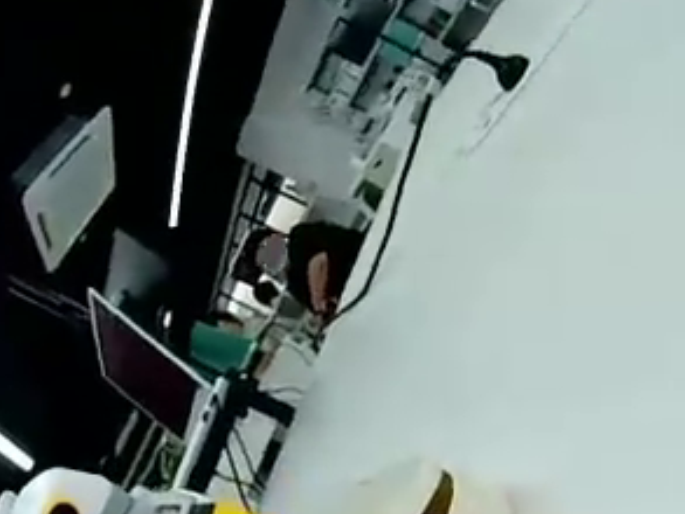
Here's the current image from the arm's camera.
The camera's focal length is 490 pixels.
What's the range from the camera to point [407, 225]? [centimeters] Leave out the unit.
54.2

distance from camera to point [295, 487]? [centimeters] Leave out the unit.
40.7

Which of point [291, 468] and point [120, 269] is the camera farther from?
point [120, 269]

